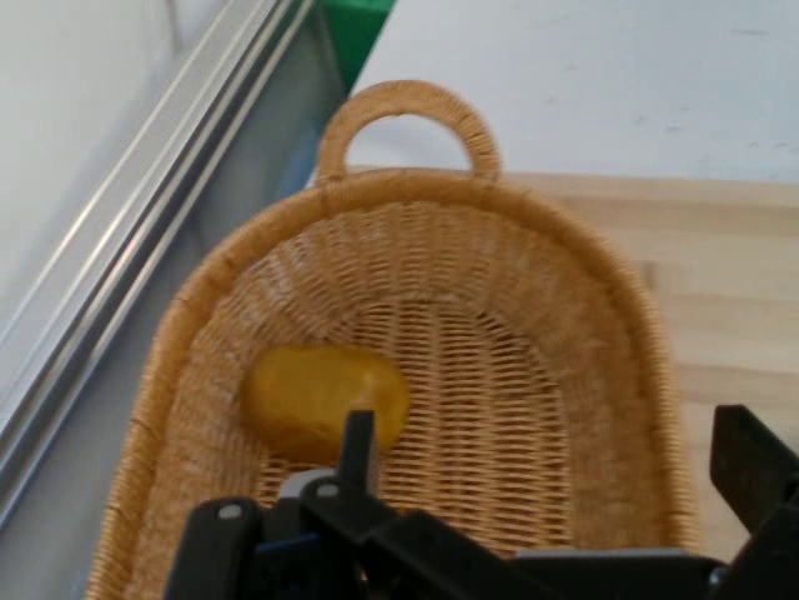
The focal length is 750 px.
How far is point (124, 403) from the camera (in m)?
0.683
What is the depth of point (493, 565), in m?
0.102
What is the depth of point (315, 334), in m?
0.465
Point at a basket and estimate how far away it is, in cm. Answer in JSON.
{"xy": [519, 330], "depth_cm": 44.5}
